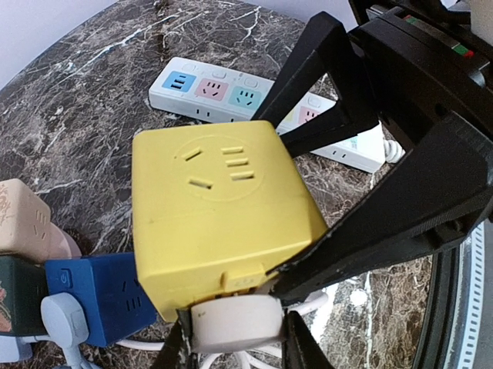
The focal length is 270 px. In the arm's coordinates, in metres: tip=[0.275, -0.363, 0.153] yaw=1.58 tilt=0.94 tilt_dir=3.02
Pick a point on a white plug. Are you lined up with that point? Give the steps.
White plug: pixel (234, 323)
Going straight down, the gripper lands at: (246, 325)
Error right in the picture ≈ -0.008 m
Error up in the picture ≈ 0.001 m
Picture right, in the arm's axes = (cos(yaw), sin(yaw)) = (cos(1.58), sin(1.58)) = (-0.009, 1.000)
Picture up, in the arm's axes = (-sin(yaw), cos(yaw)) = (-1.000, -0.009)
Move = error right × picture right + error up × picture up = -0.008 × (-0.009, 1.000) + 0.001 × (-1.000, -0.009) = (-0.001, -0.008) m
Goal = tip + move = (0.275, -0.363) + (-0.001, -0.008) = (0.274, -0.371) m
Length of the move = √((-0.001)² + (-0.008)²) = 0.008 m
Lined up (within 0.02 m)? 0.008 < 0.02, so yes
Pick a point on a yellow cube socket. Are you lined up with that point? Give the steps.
Yellow cube socket: pixel (215, 223)
Going straight down, the gripper lands at: (246, 325)
Error right in the picture ≈ -0.015 m
Error up in the picture ≈ 0.028 m
Picture right, in the arm's axes = (cos(yaw), sin(yaw)) = (cos(1.58), sin(1.58)) = (-0.009, 1.000)
Picture up, in the arm's axes = (-sin(yaw), cos(yaw)) = (-1.000, -0.009)
Move = error right × picture right + error up × picture up = -0.015 × (-0.009, 1.000) + 0.028 × (-1.000, -0.009) = (-0.028, -0.015) m
Goal = tip + move = (0.275, -0.363) + (-0.028, -0.015) = (0.247, -0.378) m
Length of the move = √((-0.028)² + (-0.015)²) = 0.032 m
Lined up (within 0.02 m)? 0.032 ≥ 0.02, so no
